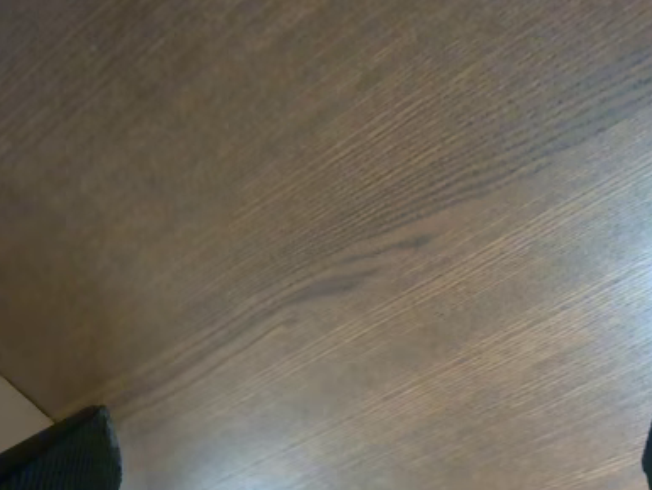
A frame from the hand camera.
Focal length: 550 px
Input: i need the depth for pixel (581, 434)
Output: 32.2cm or so.
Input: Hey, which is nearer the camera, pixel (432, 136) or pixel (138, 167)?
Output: It looks like pixel (432, 136) is nearer.
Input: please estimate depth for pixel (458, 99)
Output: Approximately 27.6cm.
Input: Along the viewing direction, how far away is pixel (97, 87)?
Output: That's 31.8cm.
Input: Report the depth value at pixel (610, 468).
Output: Approximately 32.5cm.
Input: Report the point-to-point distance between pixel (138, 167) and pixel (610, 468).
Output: Estimated: 33.8cm.
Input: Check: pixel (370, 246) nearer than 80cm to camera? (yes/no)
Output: Yes.
